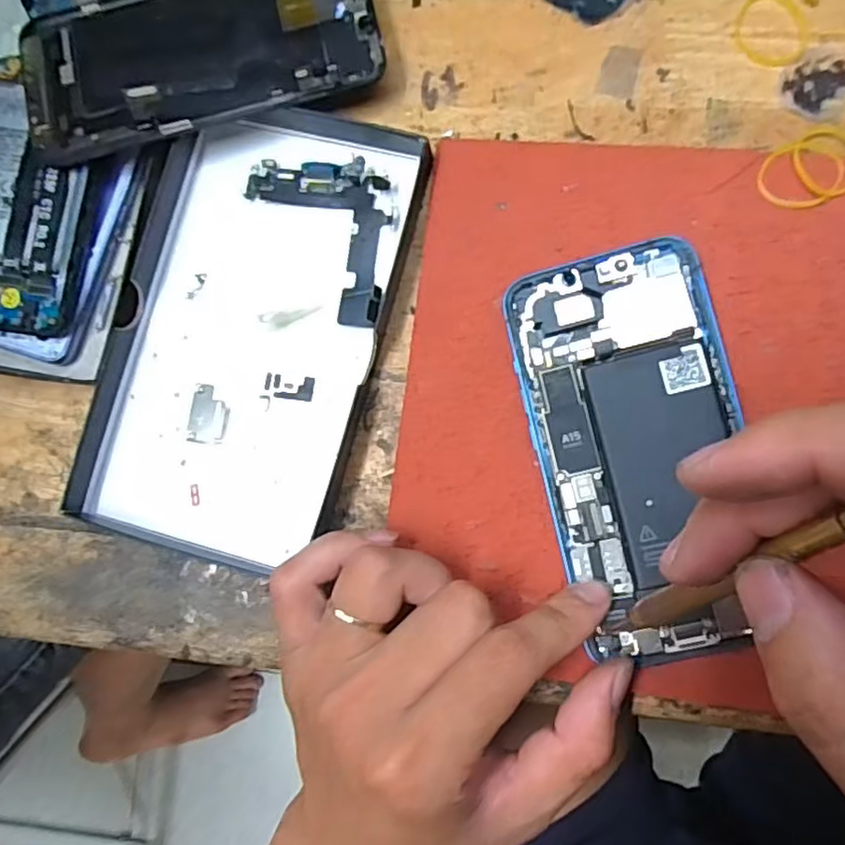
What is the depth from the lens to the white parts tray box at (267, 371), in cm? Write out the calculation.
Opposite edges: (310, 111), (183, 551)
Actual size across the view ~ 18.3 cm
Size in the image = sqrt((310 - 183)**2 + (551 - 111)**2) = 458 px
Focal length ~ 650 px
Depth = focal length * actual size / size in the image = 650 * 18.3 / 458 = 26.0 cm
